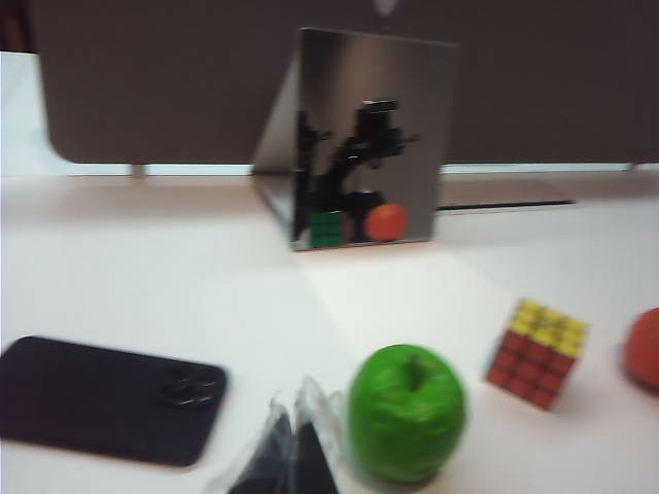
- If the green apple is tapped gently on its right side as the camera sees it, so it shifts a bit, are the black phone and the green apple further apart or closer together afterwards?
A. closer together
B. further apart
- A
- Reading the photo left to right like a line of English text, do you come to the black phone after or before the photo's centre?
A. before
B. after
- A
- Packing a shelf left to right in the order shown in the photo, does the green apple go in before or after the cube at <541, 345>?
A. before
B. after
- A
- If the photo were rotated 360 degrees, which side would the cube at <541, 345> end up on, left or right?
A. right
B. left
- A
